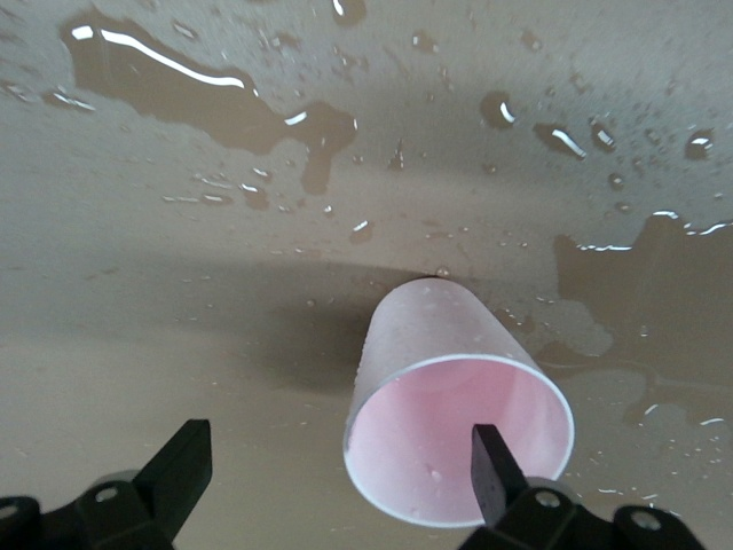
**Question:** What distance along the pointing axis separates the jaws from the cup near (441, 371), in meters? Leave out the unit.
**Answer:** 0.057

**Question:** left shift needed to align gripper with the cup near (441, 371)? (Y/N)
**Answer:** N.

